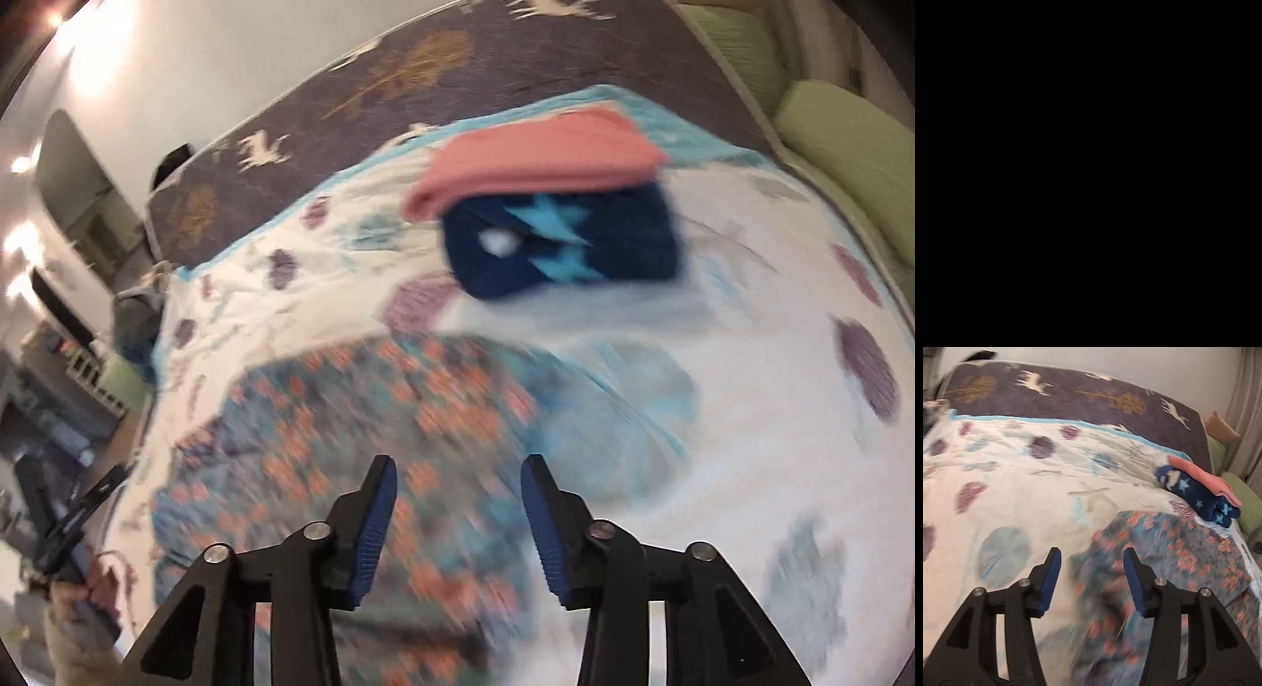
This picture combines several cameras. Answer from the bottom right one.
**Question:** Say the depth of the white shell-print bedspread located at <1020, 492>. I need it in millimetres. Return JSON.
**Answer:** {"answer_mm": 319}

**Question:** Say the depth of the teal floral garment located at <1164, 556>. I need it in millimetres. Return JSON.
**Answer:** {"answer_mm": 242}

**Question:** Say the depth of the folded navy star garment located at <1200, 495>. I need it in millimetres. Return JSON.
**Answer:** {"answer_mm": 384}

**Question:** Say the depth of the dark purple blanket located at <1073, 396>. I need it in millimetres. Return JSON.
**Answer:** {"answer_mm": 700}

**Question:** Say the depth of the point at <1015, 397>. I need it in millimetres. Return JSON.
**Answer:** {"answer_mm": 619}

**Question:** Say the depth of the point at <1168, 410>. I need it in millimetres. Return JSON.
**Answer:** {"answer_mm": 844}

